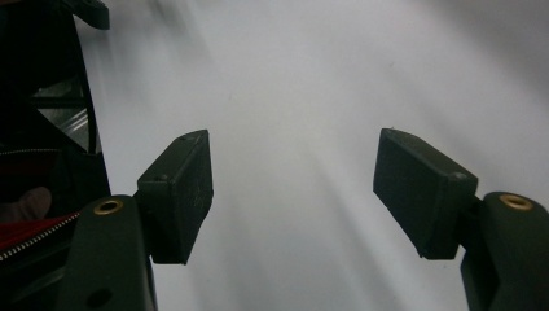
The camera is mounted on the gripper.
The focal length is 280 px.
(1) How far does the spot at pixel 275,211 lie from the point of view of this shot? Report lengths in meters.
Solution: around 0.186 meters
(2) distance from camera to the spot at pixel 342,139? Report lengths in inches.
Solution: around 7.5 inches
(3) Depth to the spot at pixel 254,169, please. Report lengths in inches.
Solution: around 8.0 inches
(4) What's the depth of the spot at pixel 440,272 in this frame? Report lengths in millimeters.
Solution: around 147 millimeters
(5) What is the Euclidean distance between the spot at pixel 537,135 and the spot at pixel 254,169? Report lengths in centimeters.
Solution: around 17.1 centimeters
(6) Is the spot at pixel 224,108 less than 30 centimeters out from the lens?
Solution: yes
